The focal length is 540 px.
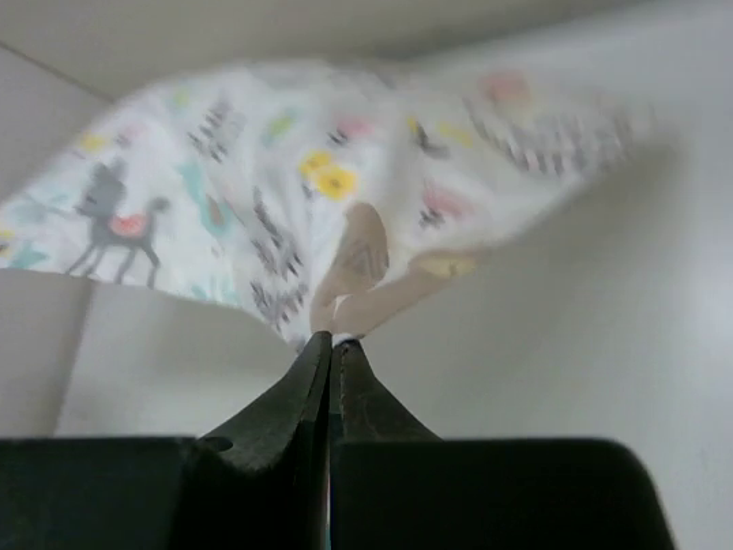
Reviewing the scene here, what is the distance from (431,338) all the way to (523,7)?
0.963 feet

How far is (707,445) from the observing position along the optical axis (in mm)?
312

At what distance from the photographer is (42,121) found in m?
0.776

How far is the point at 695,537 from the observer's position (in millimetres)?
306

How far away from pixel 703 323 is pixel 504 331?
0.125 m

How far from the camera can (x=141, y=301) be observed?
0.711 metres

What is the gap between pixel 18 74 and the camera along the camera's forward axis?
74.8 centimetres

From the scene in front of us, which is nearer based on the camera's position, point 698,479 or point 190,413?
point 698,479

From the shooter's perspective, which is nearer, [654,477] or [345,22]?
[654,477]

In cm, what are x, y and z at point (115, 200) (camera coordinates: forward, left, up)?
(34.9, 16.5, 4.9)

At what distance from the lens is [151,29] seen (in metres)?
0.644

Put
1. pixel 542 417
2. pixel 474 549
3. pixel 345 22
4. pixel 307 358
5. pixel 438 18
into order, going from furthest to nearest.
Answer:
pixel 345 22 → pixel 438 18 → pixel 542 417 → pixel 307 358 → pixel 474 549

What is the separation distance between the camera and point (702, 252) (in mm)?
336

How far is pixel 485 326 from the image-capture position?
408 mm

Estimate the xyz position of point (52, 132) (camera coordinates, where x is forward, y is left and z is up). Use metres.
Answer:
(0.787, 0.470, 0.213)

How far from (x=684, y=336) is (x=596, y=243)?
0.083 metres

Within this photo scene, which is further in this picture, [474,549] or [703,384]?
[703,384]

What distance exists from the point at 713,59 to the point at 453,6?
0.777 ft

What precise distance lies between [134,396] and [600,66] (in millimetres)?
623

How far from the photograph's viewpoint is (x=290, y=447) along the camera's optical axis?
0.241 ft

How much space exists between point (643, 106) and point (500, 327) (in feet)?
0.608

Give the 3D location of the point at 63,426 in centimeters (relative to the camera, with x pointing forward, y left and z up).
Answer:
(76.2, 43.8, -21.9)

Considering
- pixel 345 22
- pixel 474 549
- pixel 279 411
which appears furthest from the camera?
pixel 345 22
